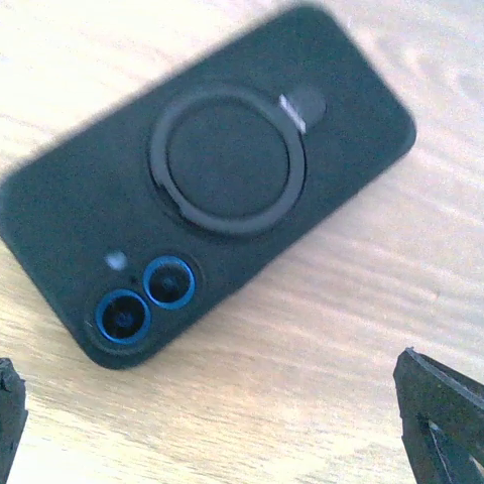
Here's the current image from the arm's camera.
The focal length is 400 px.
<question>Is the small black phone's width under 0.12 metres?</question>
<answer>yes</answer>
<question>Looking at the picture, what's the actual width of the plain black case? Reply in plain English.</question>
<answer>I'd say 0.072 metres.</answer>
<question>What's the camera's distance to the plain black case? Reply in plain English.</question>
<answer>The depth is 0.126 metres.</answer>
